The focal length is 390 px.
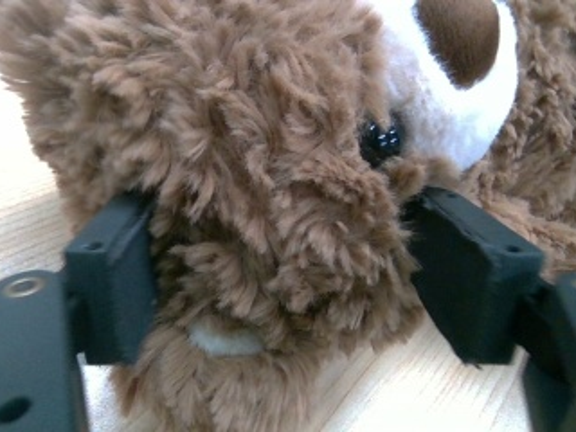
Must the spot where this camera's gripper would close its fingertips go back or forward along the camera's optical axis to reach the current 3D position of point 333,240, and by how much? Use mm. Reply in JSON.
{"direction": "back", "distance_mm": 25}

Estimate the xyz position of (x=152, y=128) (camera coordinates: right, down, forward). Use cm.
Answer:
(-2.9, -1.8, 8.0)

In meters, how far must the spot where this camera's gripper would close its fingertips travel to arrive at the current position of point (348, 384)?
0.086

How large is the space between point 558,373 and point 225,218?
64 millimetres

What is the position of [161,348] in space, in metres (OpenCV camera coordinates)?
(-0.032, 0.033, 0.095)

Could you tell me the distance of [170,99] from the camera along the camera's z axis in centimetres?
7.9

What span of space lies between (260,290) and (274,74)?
1.83 inches

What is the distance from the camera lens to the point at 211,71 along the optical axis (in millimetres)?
77

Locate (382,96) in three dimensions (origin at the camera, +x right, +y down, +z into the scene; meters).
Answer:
(0.020, -0.026, 0.085)

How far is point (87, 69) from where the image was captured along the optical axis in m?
0.079

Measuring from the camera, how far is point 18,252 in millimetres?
136

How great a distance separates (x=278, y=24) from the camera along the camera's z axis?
0.078 metres

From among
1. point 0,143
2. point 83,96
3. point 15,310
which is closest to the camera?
point 15,310

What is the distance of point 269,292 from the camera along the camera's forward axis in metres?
0.088

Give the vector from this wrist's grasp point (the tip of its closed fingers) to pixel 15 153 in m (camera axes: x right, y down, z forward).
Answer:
(-0.113, -0.022, 0.049)

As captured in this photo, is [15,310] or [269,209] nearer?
[15,310]

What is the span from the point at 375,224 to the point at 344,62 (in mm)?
34

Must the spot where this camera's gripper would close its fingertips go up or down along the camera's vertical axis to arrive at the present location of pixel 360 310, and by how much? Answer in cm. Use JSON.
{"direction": "down", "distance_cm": 2.6}

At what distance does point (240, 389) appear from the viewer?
0.094 m

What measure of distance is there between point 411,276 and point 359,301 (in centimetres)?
1.5

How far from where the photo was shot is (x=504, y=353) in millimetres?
78

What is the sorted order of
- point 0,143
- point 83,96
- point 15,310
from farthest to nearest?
point 0,143
point 83,96
point 15,310

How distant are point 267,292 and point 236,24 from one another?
57 mm

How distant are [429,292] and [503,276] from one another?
2.1cm

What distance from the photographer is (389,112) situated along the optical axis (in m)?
0.090

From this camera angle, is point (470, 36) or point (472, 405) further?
point (472, 405)

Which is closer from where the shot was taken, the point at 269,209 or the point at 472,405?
the point at 269,209
